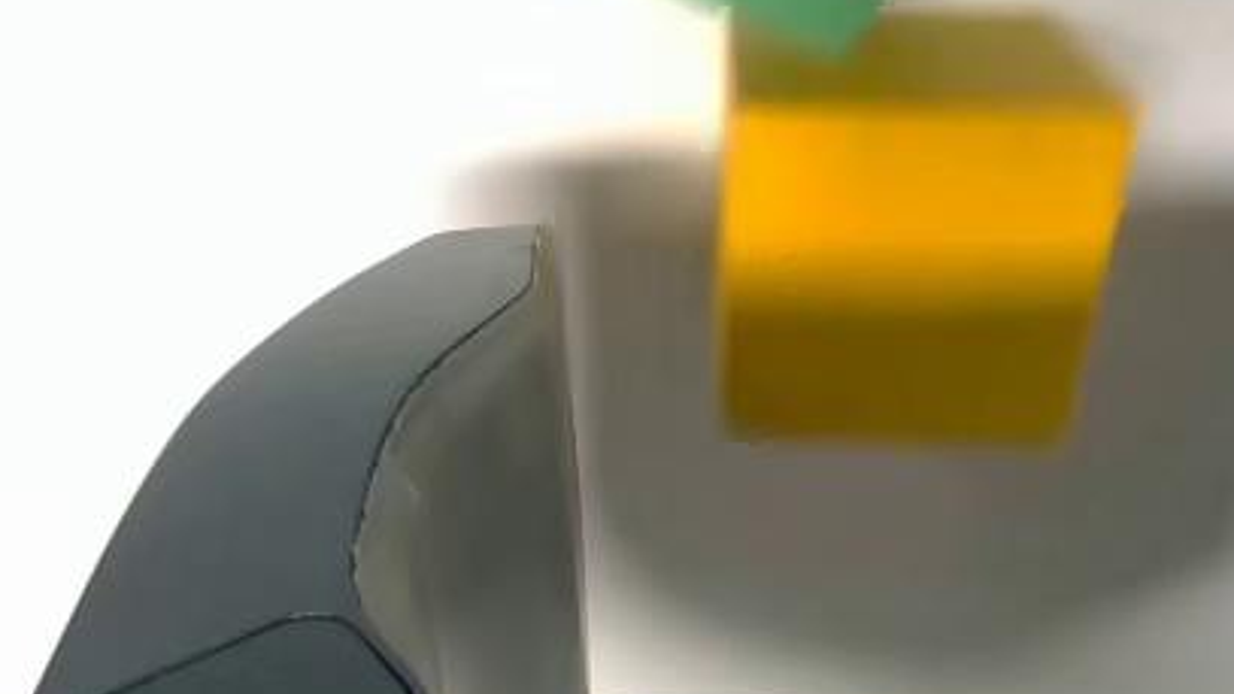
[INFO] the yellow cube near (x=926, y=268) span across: 4.0 centimeters
